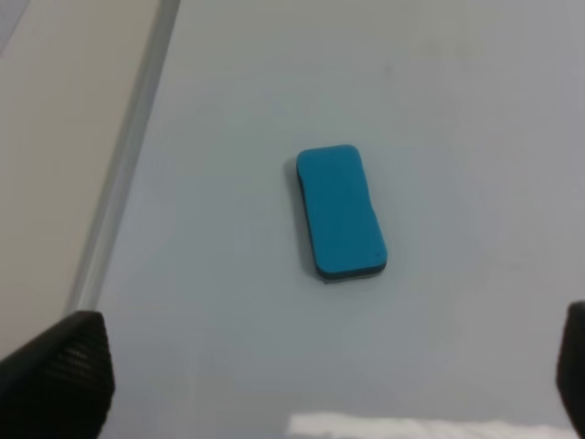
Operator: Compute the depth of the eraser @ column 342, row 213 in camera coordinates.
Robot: 14.7 in
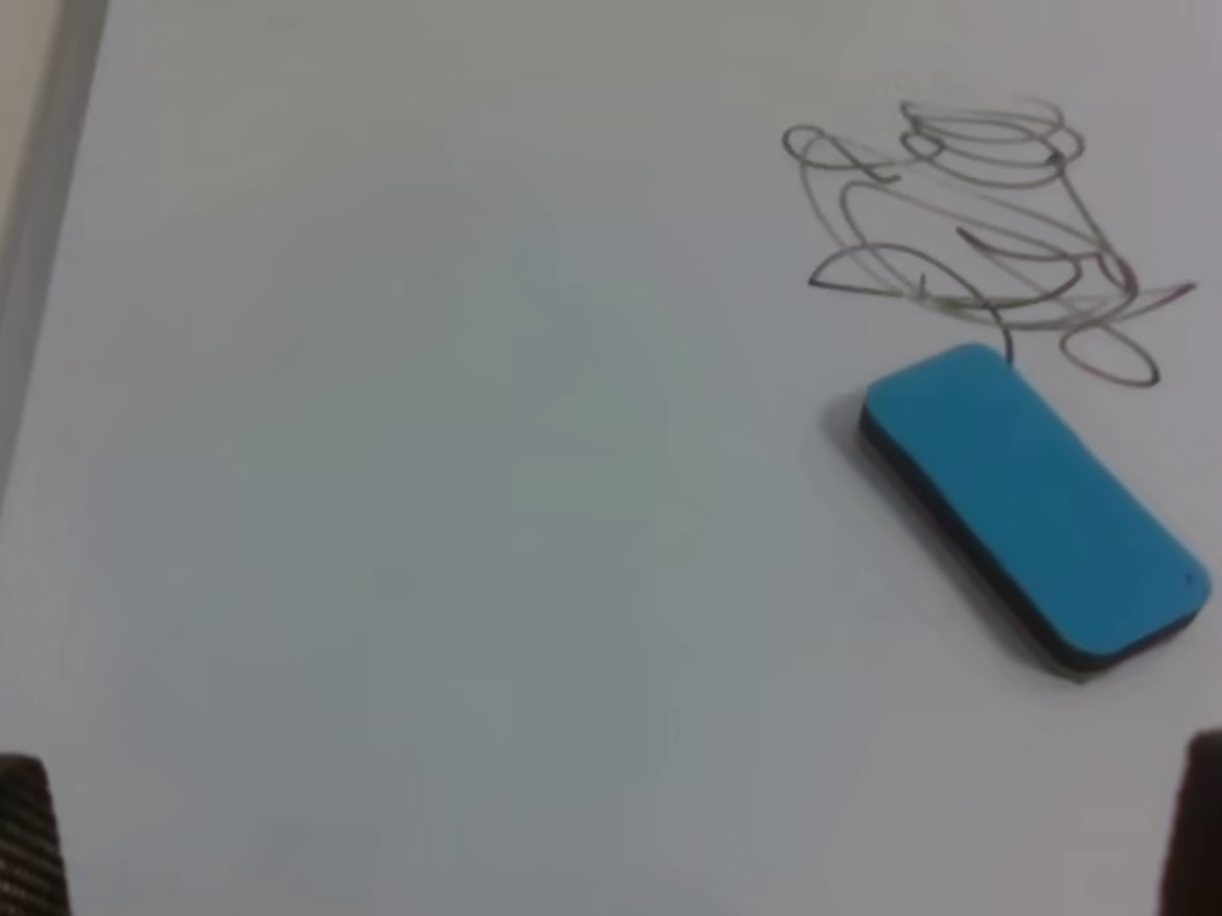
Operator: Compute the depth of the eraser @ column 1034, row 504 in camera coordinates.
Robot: 15.1 in
